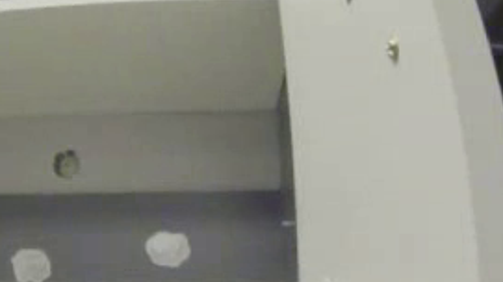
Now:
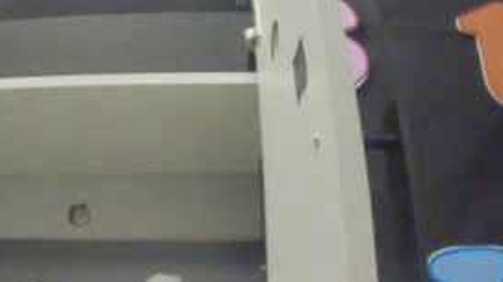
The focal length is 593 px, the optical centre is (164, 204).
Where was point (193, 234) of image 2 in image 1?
[202, 184]
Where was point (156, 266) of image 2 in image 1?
[159, 222]
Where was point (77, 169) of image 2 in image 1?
[63, 112]
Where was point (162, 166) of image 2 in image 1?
[163, 105]
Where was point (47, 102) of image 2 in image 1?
[16, 30]
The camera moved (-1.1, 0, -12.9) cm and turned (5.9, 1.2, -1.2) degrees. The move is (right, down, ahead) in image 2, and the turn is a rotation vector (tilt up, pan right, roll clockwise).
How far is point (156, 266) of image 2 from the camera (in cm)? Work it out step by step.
In image 1: (159, 222)
Lens distortion: too large to triangulate
Estimated depth: about 80.9 cm
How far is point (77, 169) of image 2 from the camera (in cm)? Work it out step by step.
In image 1: (63, 112)
Lens distortion: too large to triangulate
Estimated depth: about 85.7 cm
